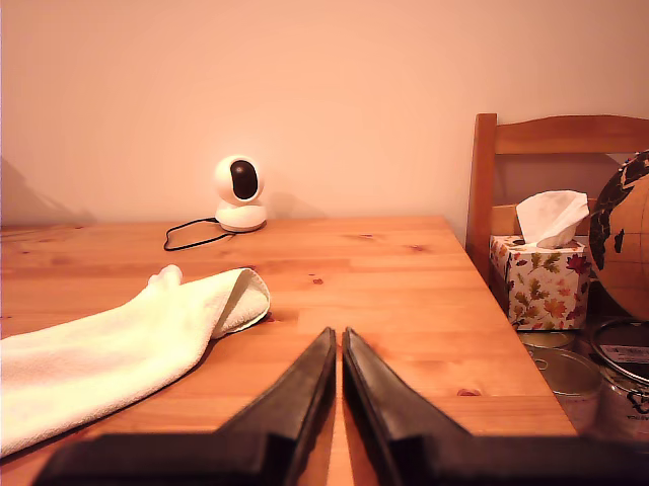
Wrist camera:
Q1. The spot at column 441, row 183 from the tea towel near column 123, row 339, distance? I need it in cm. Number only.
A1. 65.2

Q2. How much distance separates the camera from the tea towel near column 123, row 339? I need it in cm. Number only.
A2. 43.0

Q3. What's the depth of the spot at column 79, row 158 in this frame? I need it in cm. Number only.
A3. 90.0

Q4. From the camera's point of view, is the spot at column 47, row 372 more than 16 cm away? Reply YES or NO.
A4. YES

